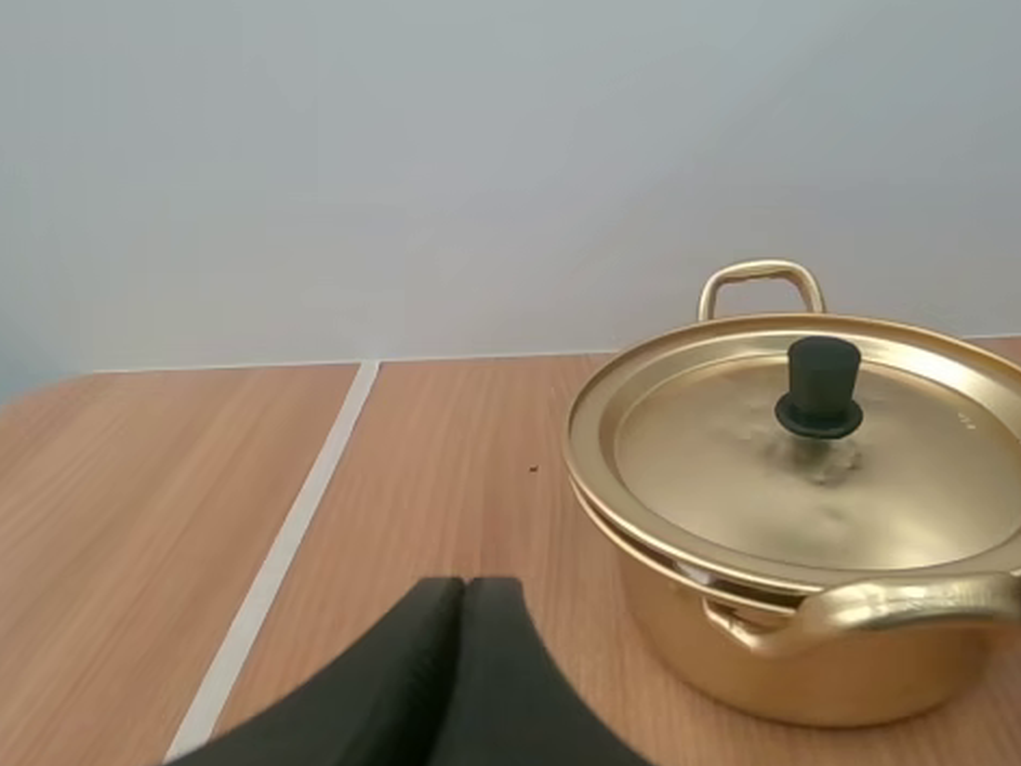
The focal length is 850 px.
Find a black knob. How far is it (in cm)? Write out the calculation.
Position in the image: (818, 410)
Edges: (819, 336), (819, 438)
Apparent size = 438 − 336 = 102 px
Physical size ≈ 3.3 cm
Depth = focal length × physical size / apparent size = 850 × 3.3 / 102 = 27.5 cm
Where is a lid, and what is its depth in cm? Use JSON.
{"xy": [790, 453], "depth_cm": 26.3}
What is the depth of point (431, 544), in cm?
35.5
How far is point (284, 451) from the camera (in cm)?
42.5
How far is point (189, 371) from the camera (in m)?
0.514
